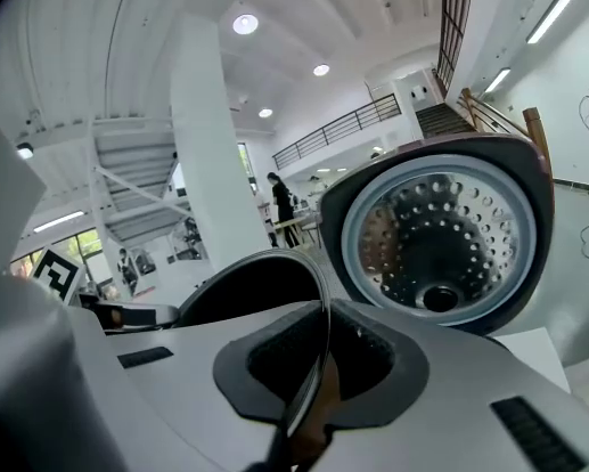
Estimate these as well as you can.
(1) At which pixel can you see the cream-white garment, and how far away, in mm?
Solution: I don't see any cream-white garment in this image.
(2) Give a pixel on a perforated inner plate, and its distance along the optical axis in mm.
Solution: 443,229, 140mm
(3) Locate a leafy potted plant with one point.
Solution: I can't find the leafy potted plant in this picture.
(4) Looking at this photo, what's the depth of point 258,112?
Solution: 5782mm
